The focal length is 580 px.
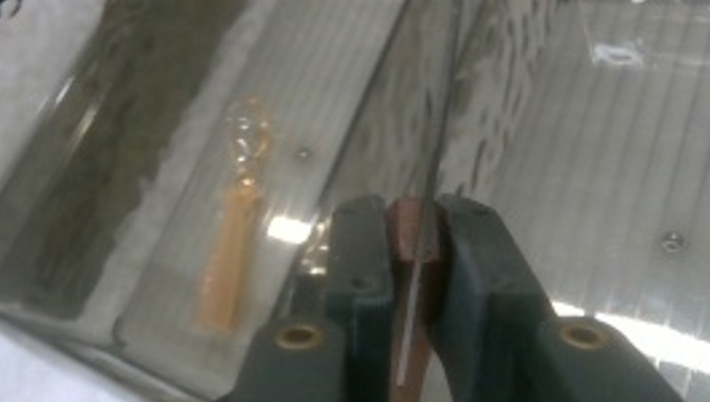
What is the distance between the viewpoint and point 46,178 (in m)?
0.302

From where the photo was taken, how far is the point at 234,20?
36.9 centimetres

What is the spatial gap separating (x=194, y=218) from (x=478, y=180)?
0.557ft

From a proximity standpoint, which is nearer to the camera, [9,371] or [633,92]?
[633,92]

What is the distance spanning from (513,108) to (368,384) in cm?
20.7

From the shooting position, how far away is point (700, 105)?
0.240 metres

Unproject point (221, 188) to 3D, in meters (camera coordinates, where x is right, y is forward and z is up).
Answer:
(-0.076, 0.333, 0.007)

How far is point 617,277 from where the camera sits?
0.737 ft

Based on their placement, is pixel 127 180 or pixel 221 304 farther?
pixel 127 180

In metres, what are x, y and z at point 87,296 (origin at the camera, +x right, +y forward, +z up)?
(-0.143, 0.312, -0.051)

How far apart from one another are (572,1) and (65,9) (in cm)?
37.0

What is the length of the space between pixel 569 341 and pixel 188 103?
307mm

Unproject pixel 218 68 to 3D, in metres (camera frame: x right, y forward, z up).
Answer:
(-0.083, 0.357, 0.081)

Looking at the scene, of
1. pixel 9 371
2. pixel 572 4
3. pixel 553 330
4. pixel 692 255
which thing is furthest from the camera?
pixel 9 371

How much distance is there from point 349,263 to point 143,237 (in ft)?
0.893

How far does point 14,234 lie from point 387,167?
175 millimetres

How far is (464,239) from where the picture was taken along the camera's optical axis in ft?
0.281

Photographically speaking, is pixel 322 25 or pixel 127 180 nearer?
pixel 127 180

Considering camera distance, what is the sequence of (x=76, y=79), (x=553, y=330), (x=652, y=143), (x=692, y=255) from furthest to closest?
(x=76, y=79)
(x=652, y=143)
(x=692, y=255)
(x=553, y=330)

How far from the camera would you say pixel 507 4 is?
0.761 ft

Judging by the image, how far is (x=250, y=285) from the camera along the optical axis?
29.3 centimetres

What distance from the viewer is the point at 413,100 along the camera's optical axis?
0.809 ft

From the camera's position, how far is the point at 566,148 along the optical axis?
256 millimetres
